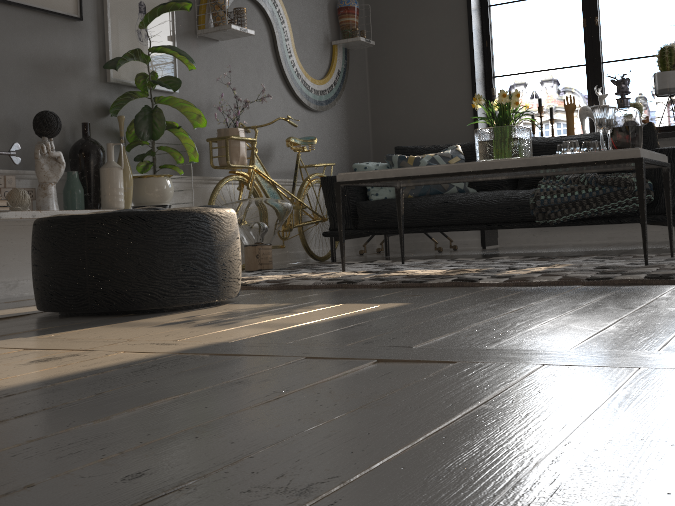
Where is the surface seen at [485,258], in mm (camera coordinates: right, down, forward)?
(839, 29, 5032)

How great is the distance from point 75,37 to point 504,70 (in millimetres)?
35784

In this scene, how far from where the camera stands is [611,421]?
43.4 inches

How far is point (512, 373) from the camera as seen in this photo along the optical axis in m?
1.46

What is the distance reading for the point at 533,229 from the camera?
7156 millimetres

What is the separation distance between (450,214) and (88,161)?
7.11 ft

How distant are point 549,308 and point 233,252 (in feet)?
3.87

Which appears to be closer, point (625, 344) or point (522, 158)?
point (625, 344)

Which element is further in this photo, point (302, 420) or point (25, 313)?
point (25, 313)

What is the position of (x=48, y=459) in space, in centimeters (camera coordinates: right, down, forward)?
(-34, 24, 106)

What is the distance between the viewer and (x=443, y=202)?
17.9 feet

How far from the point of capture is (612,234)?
6.85m

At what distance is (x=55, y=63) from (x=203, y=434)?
3.71m

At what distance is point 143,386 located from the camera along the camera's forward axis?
1.52 m

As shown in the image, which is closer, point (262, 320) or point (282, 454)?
point (282, 454)

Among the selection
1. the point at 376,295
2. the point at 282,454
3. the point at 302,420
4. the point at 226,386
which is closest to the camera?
the point at 282,454

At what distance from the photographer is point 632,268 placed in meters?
3.48

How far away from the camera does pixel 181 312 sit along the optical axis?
2.90 m

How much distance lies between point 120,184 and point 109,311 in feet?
5.42

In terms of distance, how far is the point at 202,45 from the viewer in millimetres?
5487

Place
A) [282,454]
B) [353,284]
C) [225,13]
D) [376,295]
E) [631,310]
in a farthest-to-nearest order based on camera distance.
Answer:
[225,13] > [353,284] > [376,295] > [631,310] > [282,454]

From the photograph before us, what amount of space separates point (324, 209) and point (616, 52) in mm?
32650

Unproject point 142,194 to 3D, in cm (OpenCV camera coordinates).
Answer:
(-103, -31, 466)
